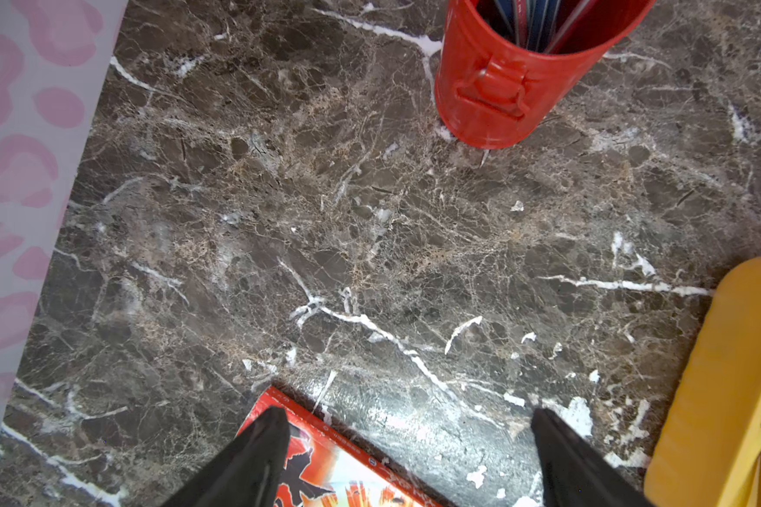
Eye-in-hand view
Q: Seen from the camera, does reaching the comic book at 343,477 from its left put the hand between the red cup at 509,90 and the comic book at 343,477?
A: No.
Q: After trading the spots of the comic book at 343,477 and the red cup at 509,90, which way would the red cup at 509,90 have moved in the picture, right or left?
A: Left.
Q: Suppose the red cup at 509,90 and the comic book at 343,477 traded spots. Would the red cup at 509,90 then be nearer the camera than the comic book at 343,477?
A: No.
